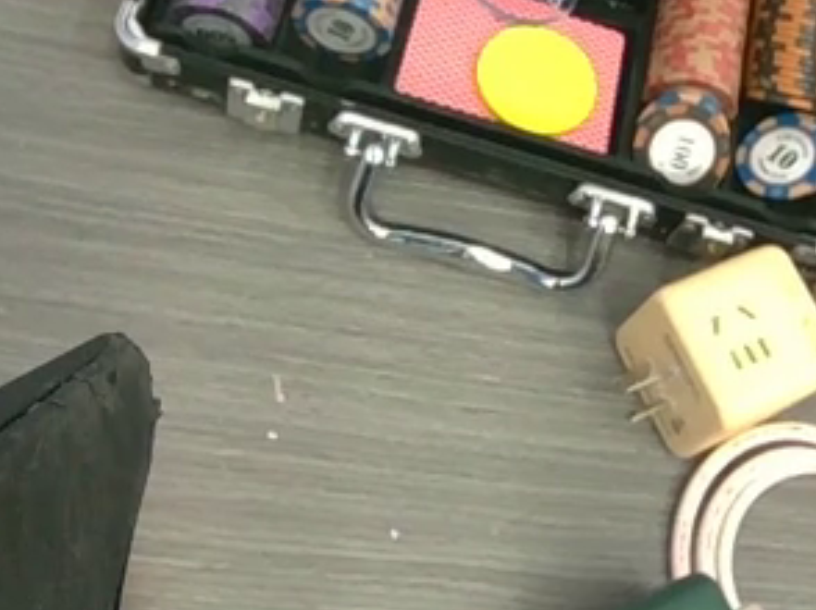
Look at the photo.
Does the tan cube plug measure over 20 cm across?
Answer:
No
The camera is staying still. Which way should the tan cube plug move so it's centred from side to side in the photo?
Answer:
Left
